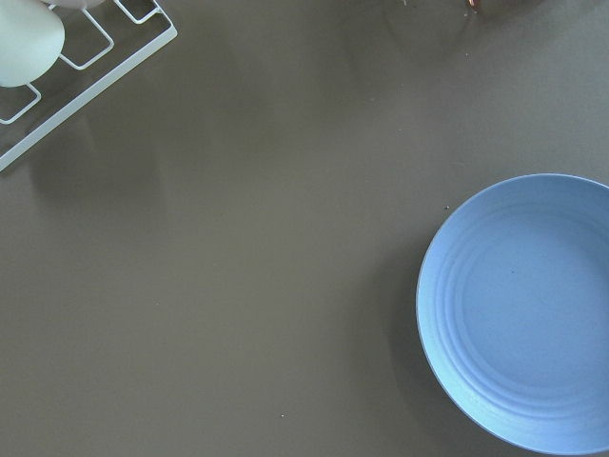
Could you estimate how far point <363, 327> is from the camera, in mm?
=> approximately 392 mm
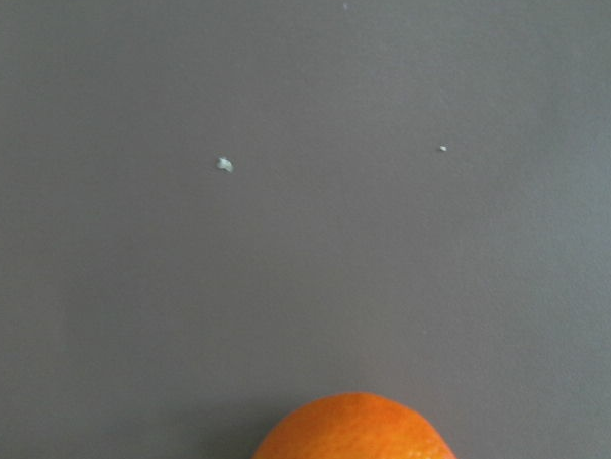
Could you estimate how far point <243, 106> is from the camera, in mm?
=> approximately 184 mm
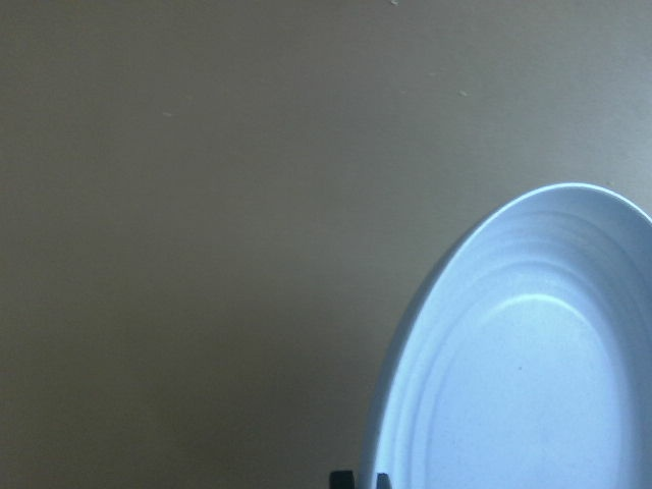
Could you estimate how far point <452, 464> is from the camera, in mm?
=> approximately 183 mm
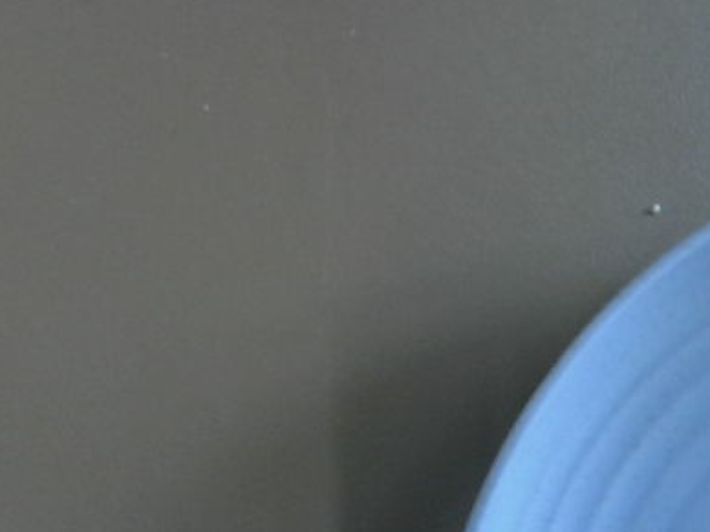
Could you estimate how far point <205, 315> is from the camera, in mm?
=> approximately 178 mm
